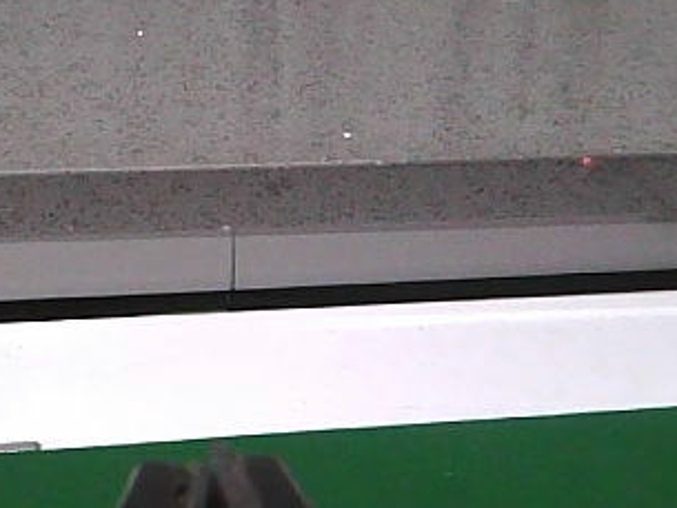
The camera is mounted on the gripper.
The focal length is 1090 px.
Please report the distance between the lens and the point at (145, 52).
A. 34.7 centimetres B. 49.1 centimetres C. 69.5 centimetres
C. 69.5 centimetres

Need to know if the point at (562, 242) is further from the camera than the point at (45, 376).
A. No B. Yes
B. Yes

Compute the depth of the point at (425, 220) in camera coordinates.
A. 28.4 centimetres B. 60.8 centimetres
B. 60.8 centimetres

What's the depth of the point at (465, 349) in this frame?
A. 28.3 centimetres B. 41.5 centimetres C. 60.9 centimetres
C. 60.9 centimetres

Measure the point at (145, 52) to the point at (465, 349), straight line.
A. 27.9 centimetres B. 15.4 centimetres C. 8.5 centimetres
A. 27.9 centimetres

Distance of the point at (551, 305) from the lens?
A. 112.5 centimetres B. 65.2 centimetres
B. 65.2 centimetres

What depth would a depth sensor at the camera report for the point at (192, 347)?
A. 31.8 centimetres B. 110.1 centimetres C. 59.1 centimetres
C. 59.1 centimetres

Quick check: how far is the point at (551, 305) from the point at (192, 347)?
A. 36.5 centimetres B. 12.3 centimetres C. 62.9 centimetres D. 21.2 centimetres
D. 21.2 centimetres

